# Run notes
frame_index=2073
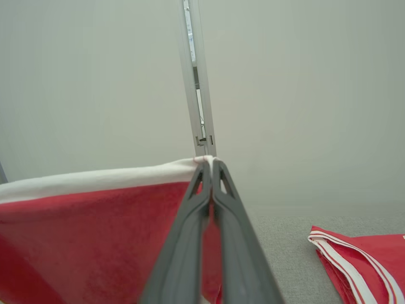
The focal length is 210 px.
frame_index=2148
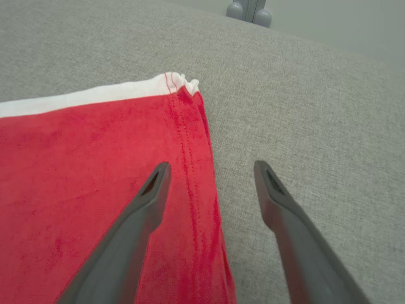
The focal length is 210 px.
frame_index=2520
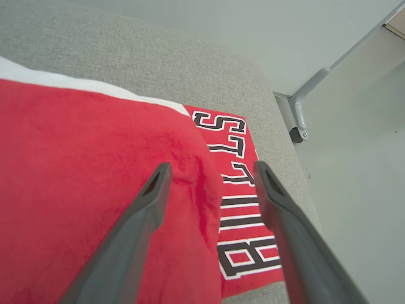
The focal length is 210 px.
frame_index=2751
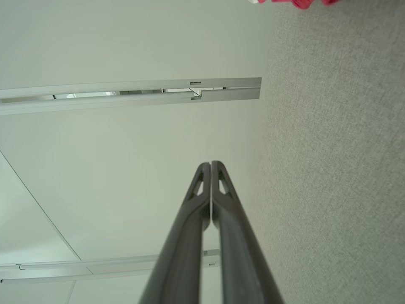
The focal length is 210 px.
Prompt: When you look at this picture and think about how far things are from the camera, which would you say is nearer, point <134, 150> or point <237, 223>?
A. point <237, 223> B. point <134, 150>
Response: A.

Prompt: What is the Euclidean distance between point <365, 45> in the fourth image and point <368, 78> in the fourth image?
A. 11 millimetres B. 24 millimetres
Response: B.

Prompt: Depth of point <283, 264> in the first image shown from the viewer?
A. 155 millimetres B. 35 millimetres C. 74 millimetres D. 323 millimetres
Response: D.

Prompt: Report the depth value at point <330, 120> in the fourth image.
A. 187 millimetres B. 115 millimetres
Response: A.

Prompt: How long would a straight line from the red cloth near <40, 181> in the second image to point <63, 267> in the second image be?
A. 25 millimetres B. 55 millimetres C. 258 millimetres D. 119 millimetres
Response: B.

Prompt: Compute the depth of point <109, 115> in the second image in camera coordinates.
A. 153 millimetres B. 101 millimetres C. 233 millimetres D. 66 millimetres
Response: A.

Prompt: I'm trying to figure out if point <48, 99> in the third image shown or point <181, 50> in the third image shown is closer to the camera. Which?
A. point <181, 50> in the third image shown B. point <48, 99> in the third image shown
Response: B.

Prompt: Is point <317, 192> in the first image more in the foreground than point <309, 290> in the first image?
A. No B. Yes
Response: A.

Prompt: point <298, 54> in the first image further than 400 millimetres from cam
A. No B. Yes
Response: B.

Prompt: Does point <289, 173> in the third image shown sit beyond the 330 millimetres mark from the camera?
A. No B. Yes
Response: A.

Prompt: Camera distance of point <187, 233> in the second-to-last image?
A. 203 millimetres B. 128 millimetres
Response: B.

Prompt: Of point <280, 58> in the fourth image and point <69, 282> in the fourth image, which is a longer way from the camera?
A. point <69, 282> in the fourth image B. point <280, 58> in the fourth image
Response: A.

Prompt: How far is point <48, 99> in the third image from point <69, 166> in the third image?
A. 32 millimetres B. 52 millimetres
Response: B.

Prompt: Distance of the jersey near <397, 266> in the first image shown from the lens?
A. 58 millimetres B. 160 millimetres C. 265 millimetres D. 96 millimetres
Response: C.

